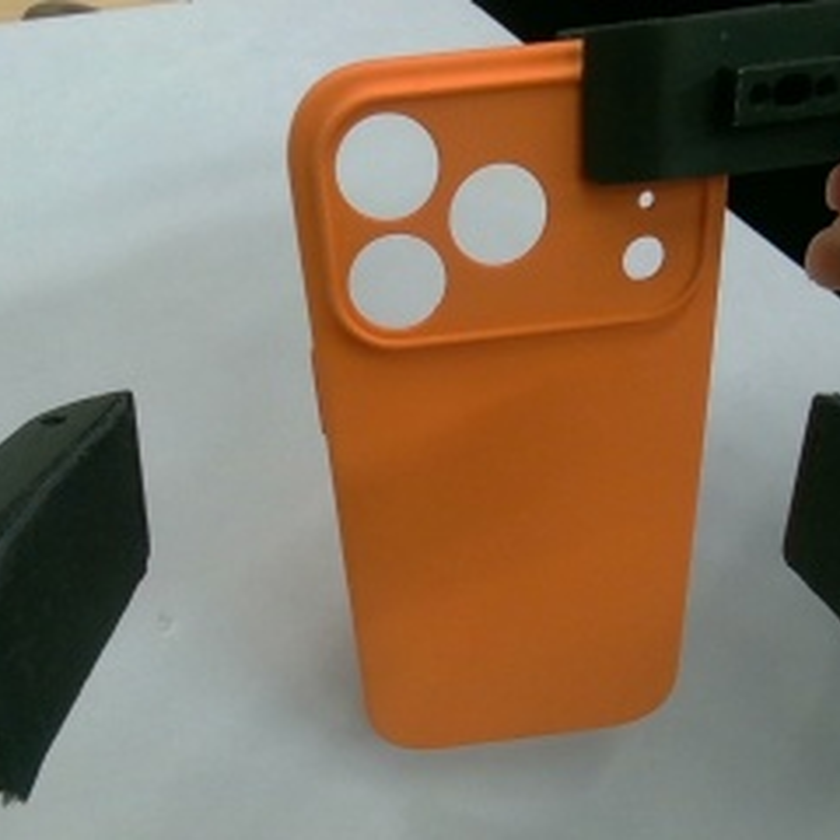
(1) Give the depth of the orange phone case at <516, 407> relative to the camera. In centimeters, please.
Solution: 14.6
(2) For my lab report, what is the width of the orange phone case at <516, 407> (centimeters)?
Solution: 7.4
